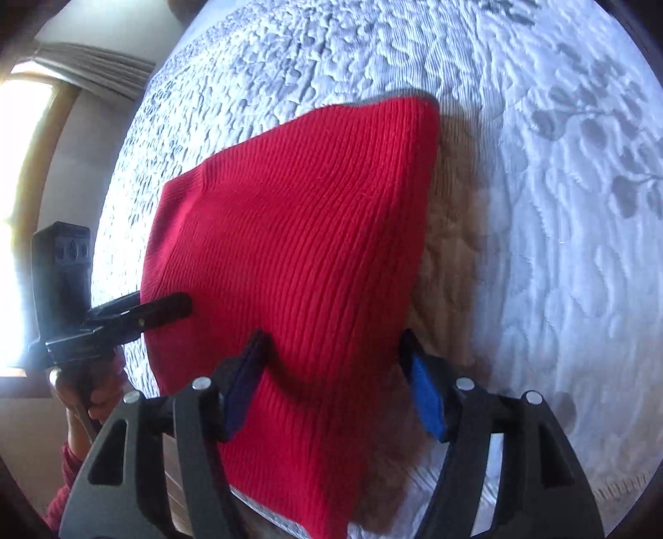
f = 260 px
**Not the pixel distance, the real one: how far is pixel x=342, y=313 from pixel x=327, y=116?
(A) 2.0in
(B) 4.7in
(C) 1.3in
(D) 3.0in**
B

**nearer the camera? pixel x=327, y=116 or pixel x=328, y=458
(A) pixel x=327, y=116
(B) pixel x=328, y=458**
B

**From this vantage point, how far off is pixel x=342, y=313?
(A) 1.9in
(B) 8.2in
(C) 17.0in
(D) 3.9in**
D

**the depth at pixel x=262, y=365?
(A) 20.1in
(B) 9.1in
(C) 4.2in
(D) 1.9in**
C

